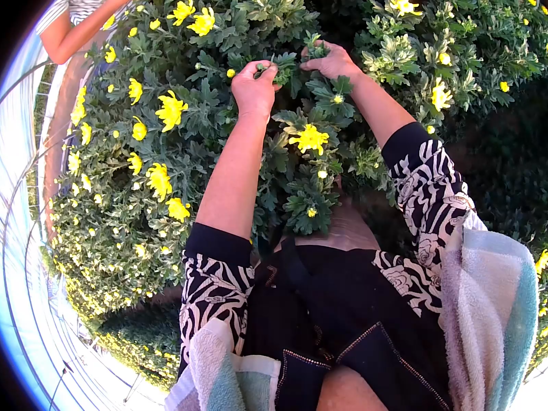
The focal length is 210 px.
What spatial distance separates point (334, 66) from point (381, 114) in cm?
12.4

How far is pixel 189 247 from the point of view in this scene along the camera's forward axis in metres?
0.255

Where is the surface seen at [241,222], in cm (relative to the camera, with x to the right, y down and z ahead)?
(-4.4, 2.2, 28.6)

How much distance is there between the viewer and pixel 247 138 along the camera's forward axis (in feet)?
0.972

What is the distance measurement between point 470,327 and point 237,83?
17.01 inches

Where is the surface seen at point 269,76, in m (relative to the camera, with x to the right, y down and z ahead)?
(-0.014, -0.222, 0.319)

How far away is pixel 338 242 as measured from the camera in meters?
0.400

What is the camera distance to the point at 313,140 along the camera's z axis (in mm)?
302

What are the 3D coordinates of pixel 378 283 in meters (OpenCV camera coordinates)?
(0.124, 0.095, 0.221)

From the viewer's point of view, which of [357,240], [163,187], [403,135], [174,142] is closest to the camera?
[403,135]

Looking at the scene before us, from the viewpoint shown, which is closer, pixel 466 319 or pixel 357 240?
pixel 466 319

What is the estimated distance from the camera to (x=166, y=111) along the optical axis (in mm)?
311

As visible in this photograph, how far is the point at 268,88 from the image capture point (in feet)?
1.016

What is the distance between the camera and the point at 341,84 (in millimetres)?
292

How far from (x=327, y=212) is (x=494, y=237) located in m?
0.294

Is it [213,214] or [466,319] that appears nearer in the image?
[466,319]

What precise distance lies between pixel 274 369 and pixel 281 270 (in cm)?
18.5

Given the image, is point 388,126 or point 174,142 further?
point 174,142

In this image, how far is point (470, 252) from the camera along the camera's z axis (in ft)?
0.420

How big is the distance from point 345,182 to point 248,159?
943 millimetres

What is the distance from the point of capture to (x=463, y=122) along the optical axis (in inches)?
29.90

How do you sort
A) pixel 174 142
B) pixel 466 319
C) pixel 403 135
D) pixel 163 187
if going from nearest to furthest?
pixel 466 319
pixel 403 135
pixel 163 187
pixel 174 142

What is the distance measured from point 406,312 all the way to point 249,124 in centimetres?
31.7
